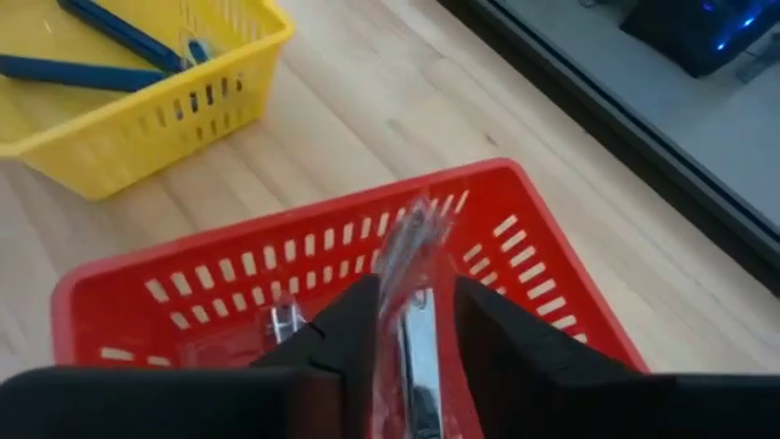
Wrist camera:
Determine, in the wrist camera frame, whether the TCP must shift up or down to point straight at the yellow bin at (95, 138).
Up
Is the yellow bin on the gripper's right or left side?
Left
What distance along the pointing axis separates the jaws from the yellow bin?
~3.8 cm
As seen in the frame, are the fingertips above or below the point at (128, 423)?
Above
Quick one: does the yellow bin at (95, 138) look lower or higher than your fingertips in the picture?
Higher
